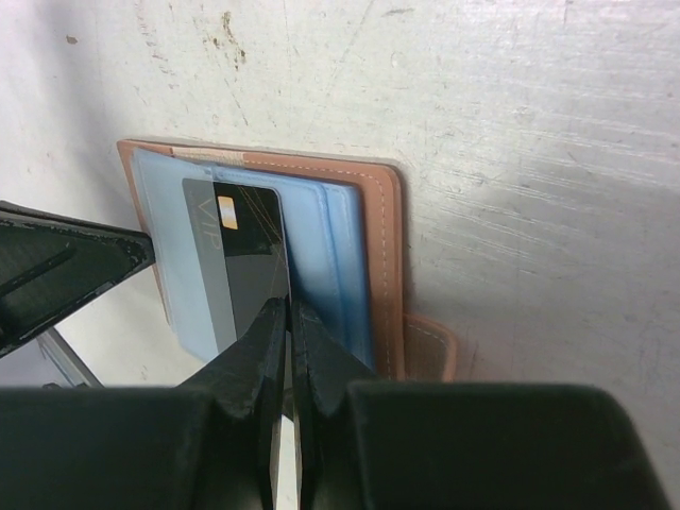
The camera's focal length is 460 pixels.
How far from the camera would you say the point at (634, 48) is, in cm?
7.6 centimetres
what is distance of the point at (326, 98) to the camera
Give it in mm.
119 millimetres
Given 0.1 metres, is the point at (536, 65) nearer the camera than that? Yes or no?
yes
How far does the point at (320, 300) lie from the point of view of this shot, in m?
0.141 metres
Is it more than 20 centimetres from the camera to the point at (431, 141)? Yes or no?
no
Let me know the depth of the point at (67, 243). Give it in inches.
7.8 inches
